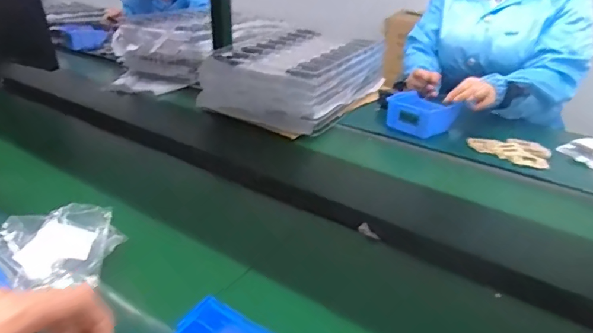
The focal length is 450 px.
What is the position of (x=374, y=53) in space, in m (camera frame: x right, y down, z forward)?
(0.216, -0.312, 1.253)

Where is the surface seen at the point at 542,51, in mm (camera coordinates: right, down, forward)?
(636, -299, 1173)

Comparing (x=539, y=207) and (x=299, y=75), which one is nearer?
(x=539, y=207)

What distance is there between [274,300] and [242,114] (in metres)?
0.552

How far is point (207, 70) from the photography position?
3.431 feet

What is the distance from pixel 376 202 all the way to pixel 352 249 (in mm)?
214

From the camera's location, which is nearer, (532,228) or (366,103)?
(532,228)

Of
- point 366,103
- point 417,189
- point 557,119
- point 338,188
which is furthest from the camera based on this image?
point 557,119

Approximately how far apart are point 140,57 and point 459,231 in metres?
0.991

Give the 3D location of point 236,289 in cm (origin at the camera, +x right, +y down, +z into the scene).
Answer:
(-7.5, 15.6, 57.4)

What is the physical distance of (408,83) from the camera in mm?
1173

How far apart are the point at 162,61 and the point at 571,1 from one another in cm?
111.0

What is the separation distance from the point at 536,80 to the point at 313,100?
0.550 m

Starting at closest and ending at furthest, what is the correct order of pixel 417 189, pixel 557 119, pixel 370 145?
pixel 417 189 → pixel 370 145 → pixel 557 119

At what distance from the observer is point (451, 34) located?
1351 millimetres

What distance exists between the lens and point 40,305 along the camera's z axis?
27.6 cm

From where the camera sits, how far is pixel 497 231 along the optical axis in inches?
30.44

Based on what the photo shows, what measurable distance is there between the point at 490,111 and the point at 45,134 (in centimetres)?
106.1

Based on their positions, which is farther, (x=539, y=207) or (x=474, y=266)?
(x=539, y=207)

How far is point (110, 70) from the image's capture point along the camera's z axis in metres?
1.449

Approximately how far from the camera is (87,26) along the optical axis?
1.637m

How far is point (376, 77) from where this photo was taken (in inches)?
50.21

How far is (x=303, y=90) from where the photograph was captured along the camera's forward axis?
37.55 inches
